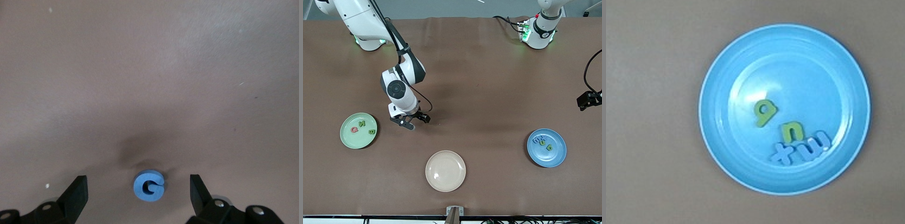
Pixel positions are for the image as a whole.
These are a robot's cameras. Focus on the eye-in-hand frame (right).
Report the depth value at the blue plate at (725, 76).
about 55.4 centimetres
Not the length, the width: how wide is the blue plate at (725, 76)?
about 20.1 centimetres
